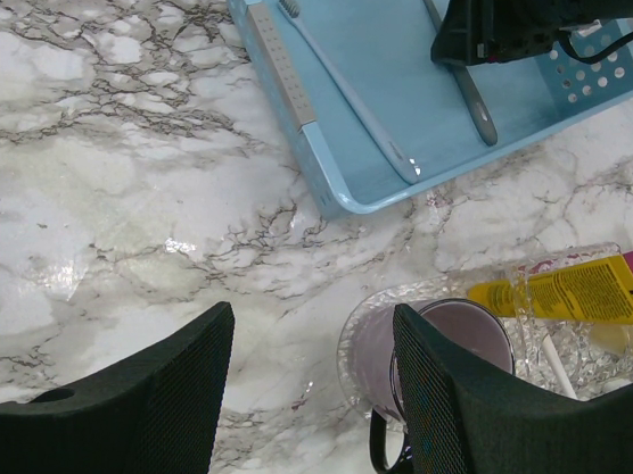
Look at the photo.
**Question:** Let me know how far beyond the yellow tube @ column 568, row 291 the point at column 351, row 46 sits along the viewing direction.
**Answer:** 11.3 centimetres, approximately.

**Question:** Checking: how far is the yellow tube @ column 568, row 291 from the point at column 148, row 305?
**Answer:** The distance is about 27.8 centimetres.

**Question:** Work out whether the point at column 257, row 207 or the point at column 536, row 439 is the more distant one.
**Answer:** The point at column 257, row 207.

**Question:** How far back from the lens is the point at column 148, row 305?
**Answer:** Somewhere near 31.4 centimetres.

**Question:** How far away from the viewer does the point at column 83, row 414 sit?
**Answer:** Around 6.2 centimetres.

